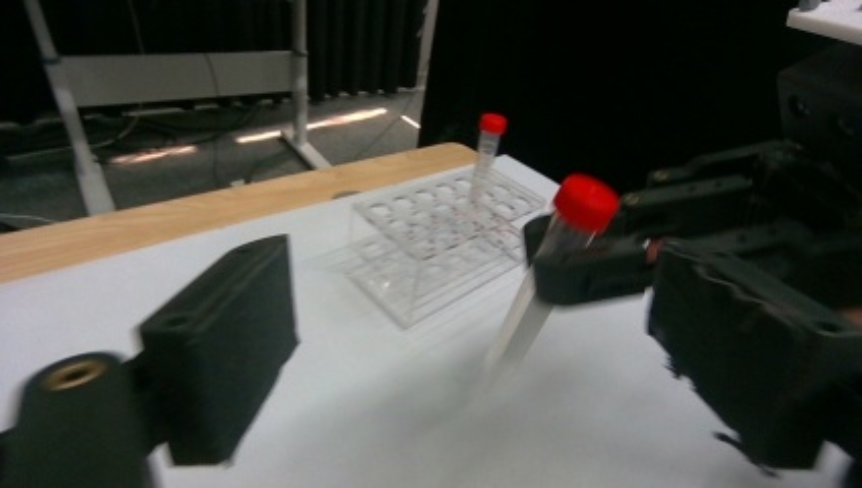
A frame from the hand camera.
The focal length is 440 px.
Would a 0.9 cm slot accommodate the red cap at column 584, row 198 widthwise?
no

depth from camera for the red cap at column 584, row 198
15.3 cm

